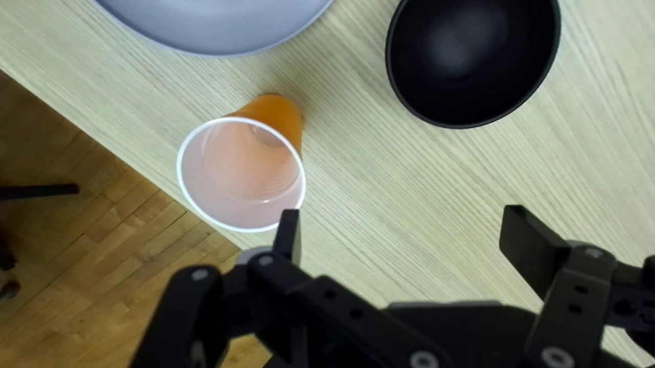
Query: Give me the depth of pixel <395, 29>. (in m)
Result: It's 0.263 metres away.
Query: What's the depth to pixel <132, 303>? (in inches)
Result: It's about 59.8 inches away.
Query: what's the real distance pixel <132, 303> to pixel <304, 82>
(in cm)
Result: About 152.0 centimetres, straight-line.
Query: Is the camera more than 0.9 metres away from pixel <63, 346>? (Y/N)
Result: Y
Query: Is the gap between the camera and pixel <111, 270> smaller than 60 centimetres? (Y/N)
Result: N
